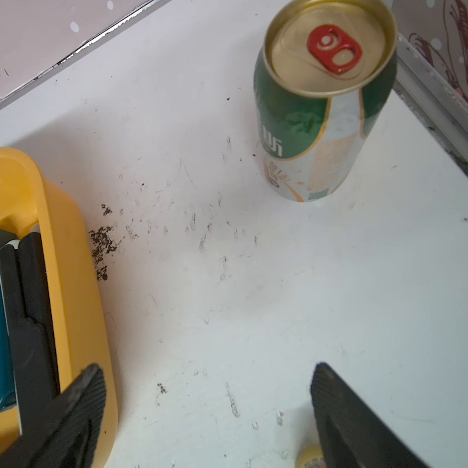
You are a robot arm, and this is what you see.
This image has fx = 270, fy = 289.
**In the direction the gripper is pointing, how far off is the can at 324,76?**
roughly 67 mm

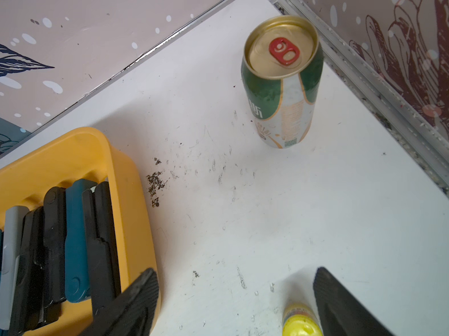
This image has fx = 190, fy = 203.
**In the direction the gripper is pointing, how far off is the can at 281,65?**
roughly 93 mm

